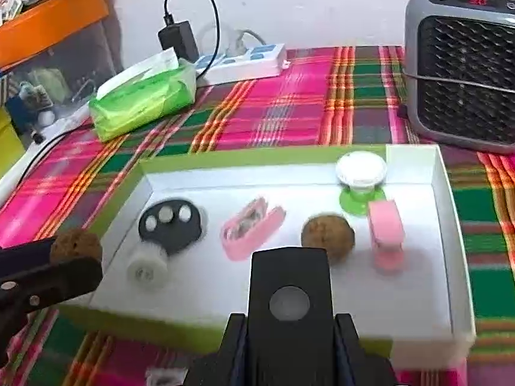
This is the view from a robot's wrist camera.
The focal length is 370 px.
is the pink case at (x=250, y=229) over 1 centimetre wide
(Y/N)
Y
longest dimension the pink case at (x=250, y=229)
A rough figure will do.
It measures roughly 4 centimetres.
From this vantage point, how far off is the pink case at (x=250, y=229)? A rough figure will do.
It's about 24 centimetres away.
